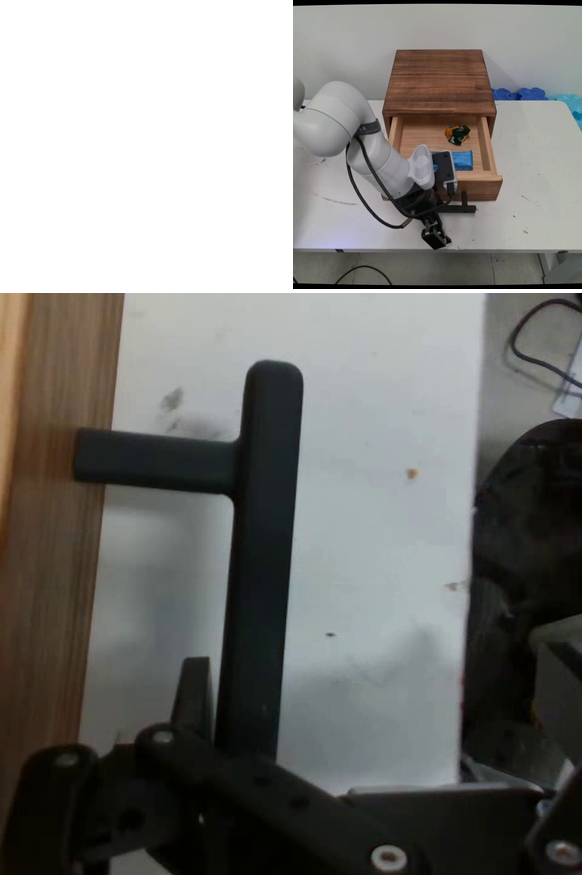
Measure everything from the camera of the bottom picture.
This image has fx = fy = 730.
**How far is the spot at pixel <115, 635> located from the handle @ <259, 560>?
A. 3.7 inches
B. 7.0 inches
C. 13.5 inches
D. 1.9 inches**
A

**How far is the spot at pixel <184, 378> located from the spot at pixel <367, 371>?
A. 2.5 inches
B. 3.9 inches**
A

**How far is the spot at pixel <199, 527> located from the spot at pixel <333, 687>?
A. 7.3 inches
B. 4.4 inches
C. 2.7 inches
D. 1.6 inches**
C

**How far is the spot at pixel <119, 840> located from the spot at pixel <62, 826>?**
0.6 inches.

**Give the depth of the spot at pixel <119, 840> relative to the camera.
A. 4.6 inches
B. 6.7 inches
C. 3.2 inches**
A

